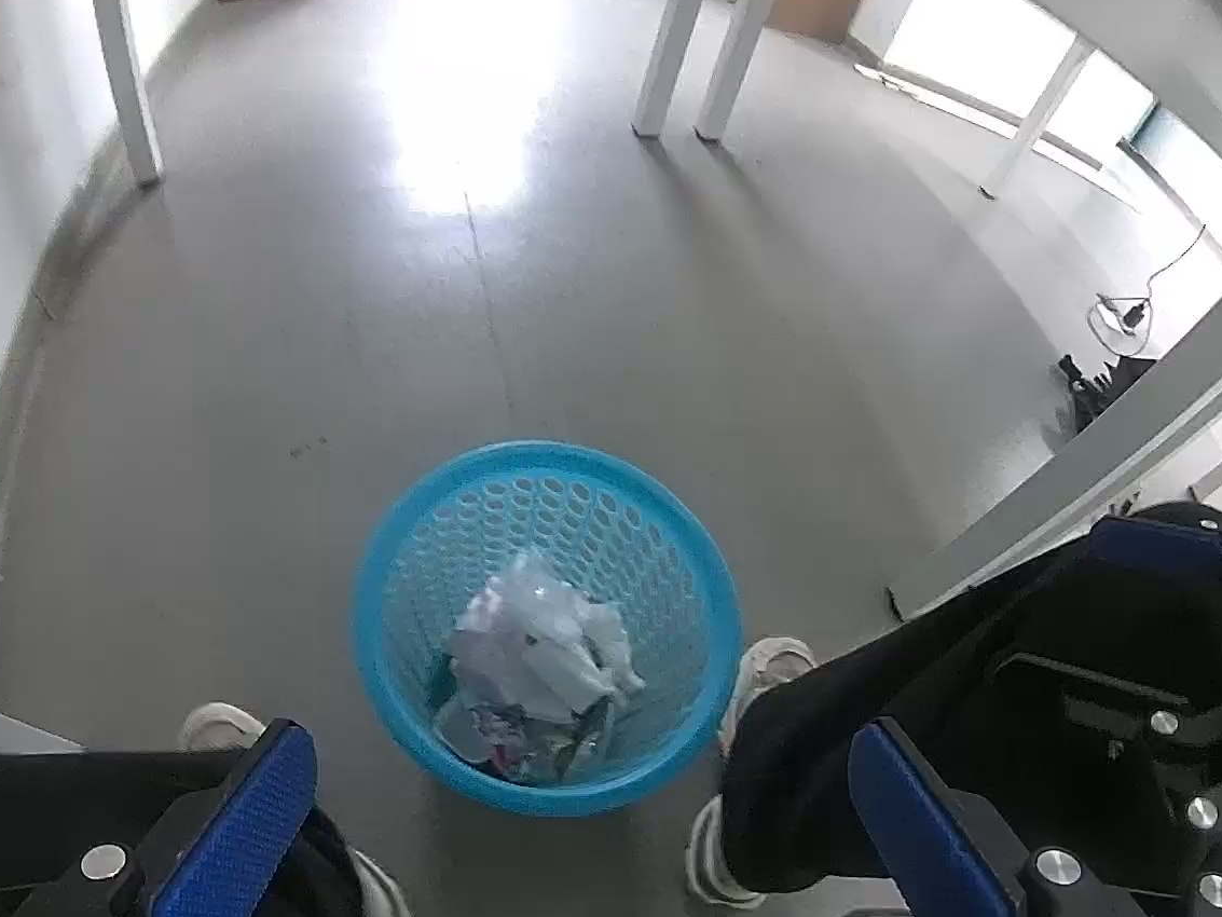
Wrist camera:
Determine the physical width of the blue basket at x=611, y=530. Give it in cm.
27.0 centimetres

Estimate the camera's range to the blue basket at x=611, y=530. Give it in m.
0.558 metres

